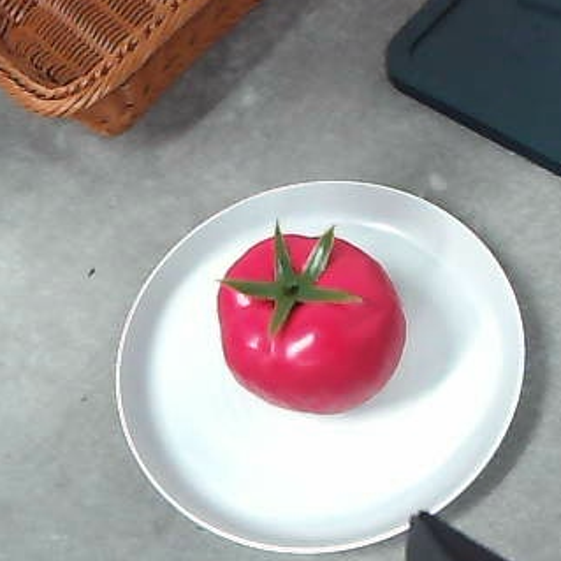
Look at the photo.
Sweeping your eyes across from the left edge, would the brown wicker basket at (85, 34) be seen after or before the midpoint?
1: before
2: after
1
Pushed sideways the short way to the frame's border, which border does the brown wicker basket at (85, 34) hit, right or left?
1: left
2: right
1
